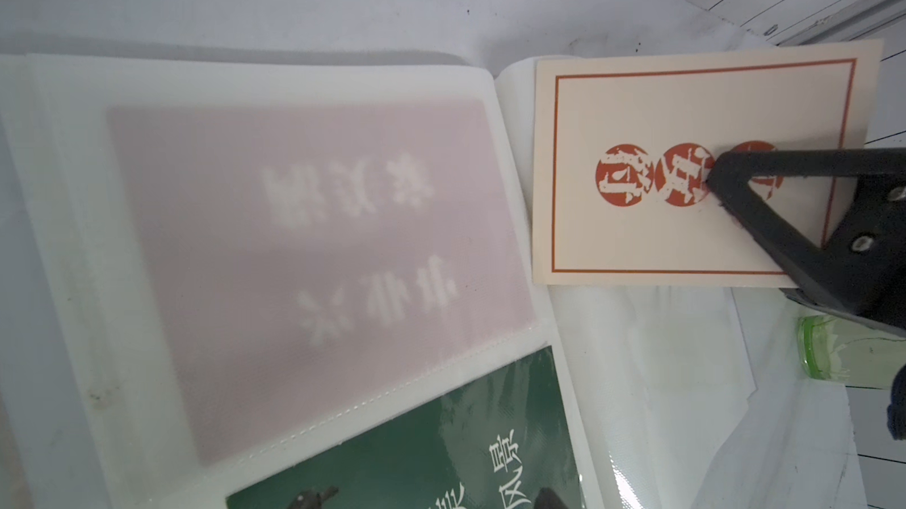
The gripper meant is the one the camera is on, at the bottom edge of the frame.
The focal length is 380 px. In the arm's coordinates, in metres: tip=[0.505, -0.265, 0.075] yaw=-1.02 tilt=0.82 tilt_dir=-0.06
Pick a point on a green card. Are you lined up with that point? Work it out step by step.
Green card: pixel (440, 478)
Spot straight below the gripper: (347, 463)
Error right in the picture ~ 0.038 m
Error up in the picture ~ -0.009 m
Picture right, in the arm's axes = (cos(yaw), sin(yaw)) = (cos(-1.02), sin(-1.02)) = (0.523, -0.852)
Picture up, in the arm's axes = (-sin(yaw), cos(yaw)) = (0.852, 0.523)
Move = error right * picture right + error up * picture up = 0.038 * (0.523, -0.852) + (-0.009) * (0.852, 0.523) = (0.012, -0.037) m
New position = tip + move = (0.505, -0.265) + (0.012, -0.037) = (0.517, -0.302) m
Distance to move = sqrt(0.012**2 + (-0.037)**2) = 0.039 m
Lined up (within 0.02 m)? 0.039 >= 0.02, so no
